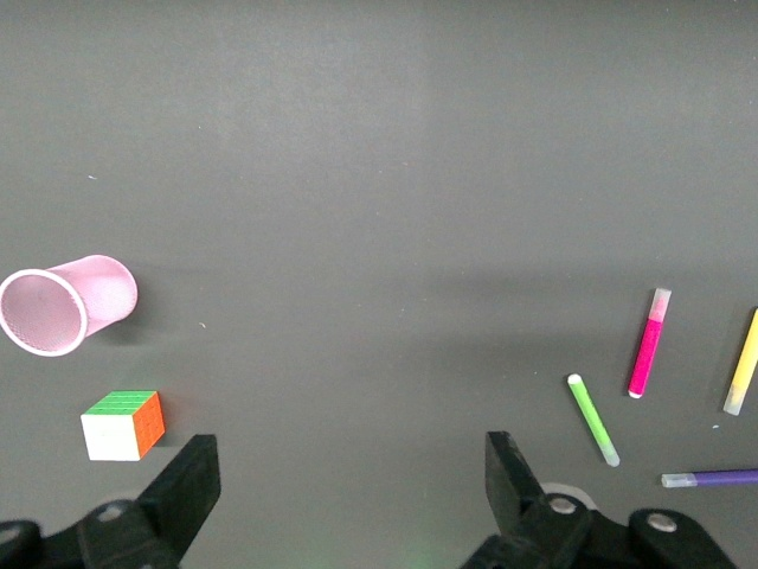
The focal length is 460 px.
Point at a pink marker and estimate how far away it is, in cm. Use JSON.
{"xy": [648, 344], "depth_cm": 51.6}
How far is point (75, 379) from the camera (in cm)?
57.4
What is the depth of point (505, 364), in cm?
54.0
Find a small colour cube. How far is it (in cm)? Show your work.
Location: (122, 424)
Opposite edges: (123, 391), (123, 460)
Apparent span = 460 - 391 = 69 px
Physical span ≈ 8.1 cm
Distance = focal length * physical span / apparent span = 460 * 8.1 / 69 = 54.0 cm
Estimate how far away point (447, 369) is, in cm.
54.5
